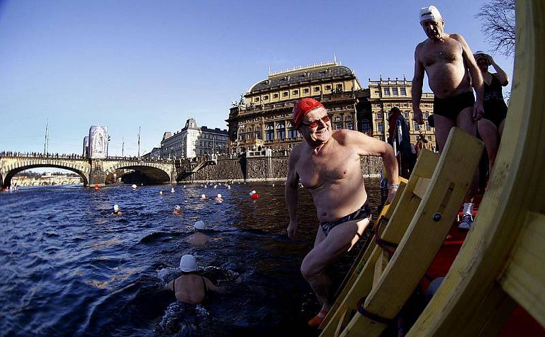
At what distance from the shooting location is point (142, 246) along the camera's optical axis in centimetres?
611

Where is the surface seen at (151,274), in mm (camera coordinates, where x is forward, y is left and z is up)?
(4285, 1946, -1699)

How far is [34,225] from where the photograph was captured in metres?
9.44

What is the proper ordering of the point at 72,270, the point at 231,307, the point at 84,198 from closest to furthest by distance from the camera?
the point at 231,307, the point at 72,270, the point at 84,198

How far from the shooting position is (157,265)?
4.74 metres

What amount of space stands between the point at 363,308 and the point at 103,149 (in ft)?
224

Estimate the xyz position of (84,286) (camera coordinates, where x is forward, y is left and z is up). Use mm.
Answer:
(3846, 2720, -1702)

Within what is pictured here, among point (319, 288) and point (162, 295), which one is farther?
point (162, 295)

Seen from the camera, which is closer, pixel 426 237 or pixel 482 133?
pixel 426 237

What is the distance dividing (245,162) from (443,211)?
44.3 metres

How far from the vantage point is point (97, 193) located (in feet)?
92.1

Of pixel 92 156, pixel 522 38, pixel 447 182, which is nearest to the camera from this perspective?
pixel 522 38

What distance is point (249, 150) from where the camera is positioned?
50156 millimetres

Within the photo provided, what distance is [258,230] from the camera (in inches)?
279

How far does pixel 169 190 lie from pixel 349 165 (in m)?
31.9

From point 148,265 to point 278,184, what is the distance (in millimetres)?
28281

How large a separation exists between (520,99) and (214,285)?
12.2 ft

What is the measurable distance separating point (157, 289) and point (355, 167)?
10.2 feet

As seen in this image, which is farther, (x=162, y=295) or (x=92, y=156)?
(x=92, y=156)

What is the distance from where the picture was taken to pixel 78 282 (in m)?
3.98

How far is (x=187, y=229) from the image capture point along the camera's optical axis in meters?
7.96

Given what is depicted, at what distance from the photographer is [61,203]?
61.3 feet

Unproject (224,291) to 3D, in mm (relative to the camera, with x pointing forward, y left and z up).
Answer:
(3482, 628, -1613)
